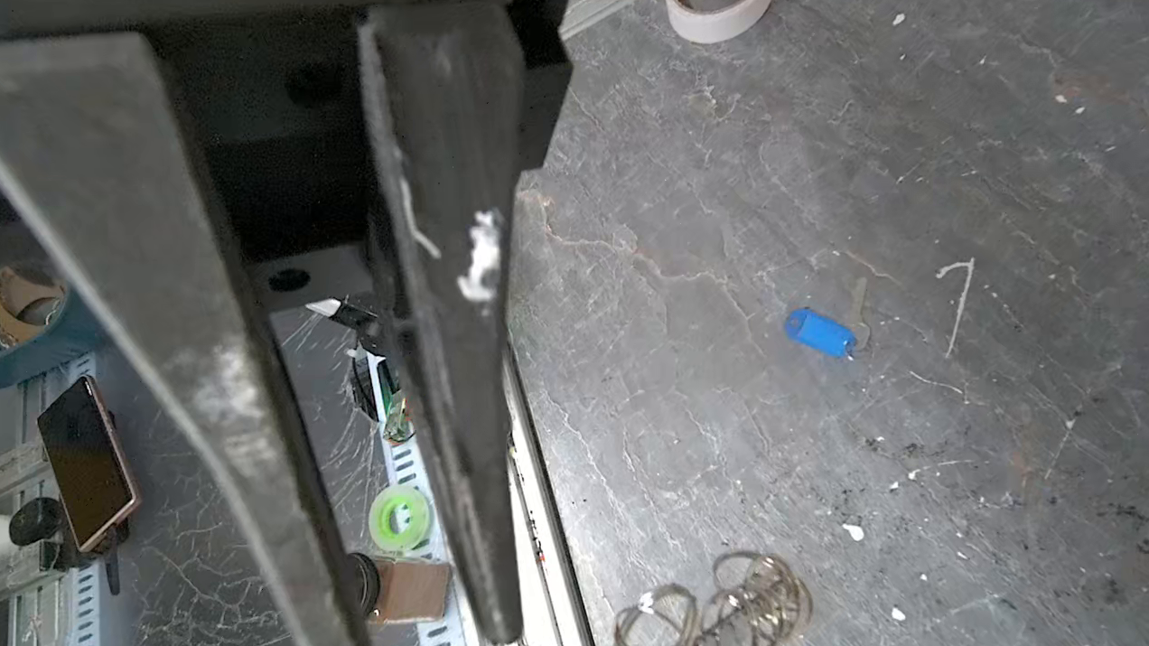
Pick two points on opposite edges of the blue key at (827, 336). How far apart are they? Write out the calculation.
True size ≈ 5.0 cm
Endpoints: (788, 317), (854, 350)
Size in the image = √((854 - 788)² + (350 - 317)²) = 74 px
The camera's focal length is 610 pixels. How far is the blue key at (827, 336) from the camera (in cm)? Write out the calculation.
Distance = focal length · true size / size in the image = 610 · 5.0 / 74 = 41.2 cm
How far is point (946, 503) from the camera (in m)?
0.390
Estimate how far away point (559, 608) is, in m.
0.453
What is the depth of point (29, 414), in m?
0.702
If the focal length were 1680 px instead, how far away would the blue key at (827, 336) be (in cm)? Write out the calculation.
Distance = focal length · true size / size in the image = 1680 · 5.0 / 74 = 113.5 cm
